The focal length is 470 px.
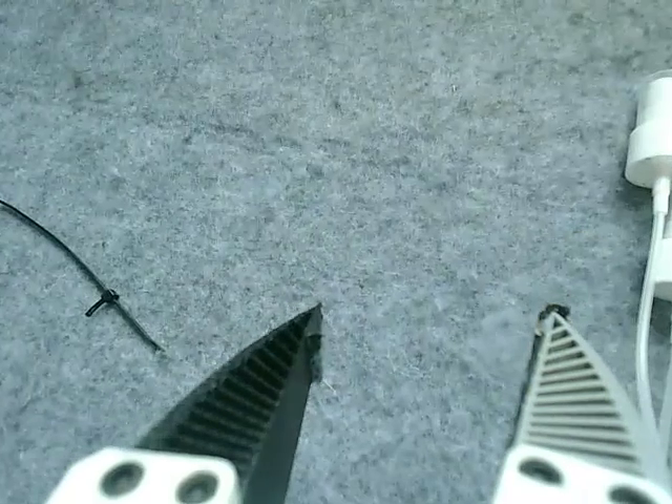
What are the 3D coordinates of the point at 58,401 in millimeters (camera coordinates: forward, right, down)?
(188, -109, 59)

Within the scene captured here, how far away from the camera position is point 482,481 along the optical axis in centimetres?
16.1

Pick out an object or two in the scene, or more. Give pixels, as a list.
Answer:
- black cable tie (109, 297)

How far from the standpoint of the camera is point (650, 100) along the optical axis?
0.586 ft

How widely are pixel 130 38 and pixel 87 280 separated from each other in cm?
12.3

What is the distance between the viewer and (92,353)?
0.191 meters

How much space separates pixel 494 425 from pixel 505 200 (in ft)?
0.278

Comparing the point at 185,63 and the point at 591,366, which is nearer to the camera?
the point at 591,366

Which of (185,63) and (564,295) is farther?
(185,63)

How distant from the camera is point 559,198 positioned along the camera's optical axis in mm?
186

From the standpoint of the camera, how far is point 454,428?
0.547 ft

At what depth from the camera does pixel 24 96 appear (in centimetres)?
23.4

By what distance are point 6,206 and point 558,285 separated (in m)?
0.238

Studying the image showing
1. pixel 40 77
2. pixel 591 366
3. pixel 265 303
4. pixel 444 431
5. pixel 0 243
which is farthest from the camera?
pixel 40 77

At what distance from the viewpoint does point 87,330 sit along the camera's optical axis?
19.5 centimetres

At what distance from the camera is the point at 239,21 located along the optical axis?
23.0cm

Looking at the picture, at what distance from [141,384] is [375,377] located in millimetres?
91

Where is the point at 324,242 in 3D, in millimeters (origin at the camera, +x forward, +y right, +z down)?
(193, -4, -4)
